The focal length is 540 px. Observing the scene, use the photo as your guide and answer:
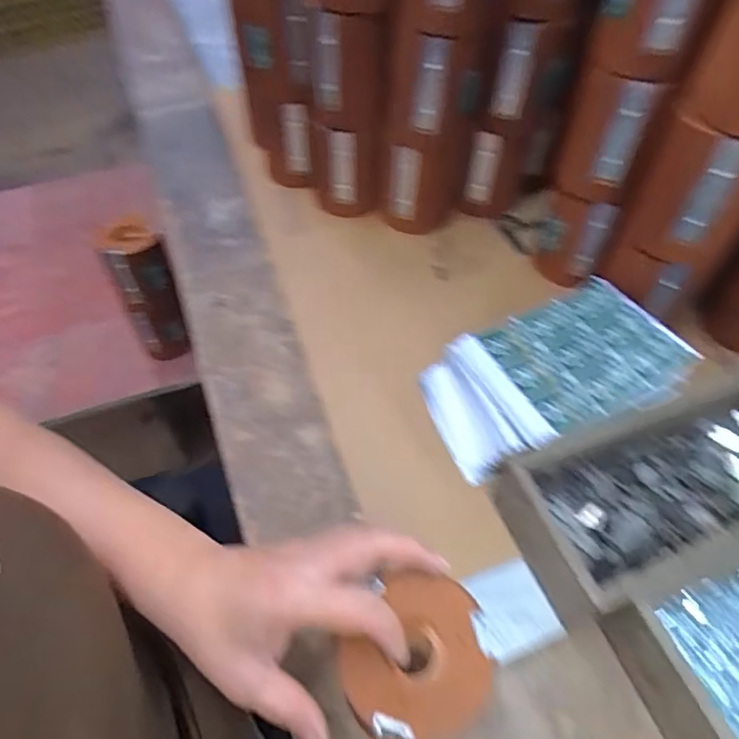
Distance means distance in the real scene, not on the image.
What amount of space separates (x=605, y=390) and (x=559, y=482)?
0.08m

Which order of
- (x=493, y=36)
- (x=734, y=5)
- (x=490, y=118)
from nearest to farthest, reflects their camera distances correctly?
1. (x=734, y=5)
2. (x=493, y=36)
3. (x=490, y=118)

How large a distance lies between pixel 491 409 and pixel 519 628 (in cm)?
15.0

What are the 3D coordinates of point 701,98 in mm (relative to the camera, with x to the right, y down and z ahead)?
(232, -190, 379)

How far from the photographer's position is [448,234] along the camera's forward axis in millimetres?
595

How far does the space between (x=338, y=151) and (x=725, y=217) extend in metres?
0.35

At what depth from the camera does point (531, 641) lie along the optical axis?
1.157 ft

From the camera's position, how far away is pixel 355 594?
26.0 cm

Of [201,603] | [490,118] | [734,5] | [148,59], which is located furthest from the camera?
[148,59]

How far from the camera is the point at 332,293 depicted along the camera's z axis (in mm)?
625

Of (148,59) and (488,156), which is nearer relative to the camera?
(488,156)

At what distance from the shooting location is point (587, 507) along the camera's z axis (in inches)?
14.49

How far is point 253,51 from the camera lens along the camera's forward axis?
54.6 centimetres

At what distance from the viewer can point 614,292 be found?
453 millimetres

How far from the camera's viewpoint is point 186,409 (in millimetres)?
972

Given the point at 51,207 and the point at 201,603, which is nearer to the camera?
the point at 201,603

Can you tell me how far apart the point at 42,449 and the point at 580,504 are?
1.138 ft

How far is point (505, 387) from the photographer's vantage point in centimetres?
40.4

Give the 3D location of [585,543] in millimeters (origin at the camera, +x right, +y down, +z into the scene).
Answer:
(141, 114, 354)

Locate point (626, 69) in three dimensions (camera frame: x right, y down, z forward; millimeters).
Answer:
(193, -225, 407)

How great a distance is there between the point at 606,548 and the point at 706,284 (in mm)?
244

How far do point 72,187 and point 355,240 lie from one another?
0.70 metres

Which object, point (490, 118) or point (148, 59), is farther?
point (148, 59)
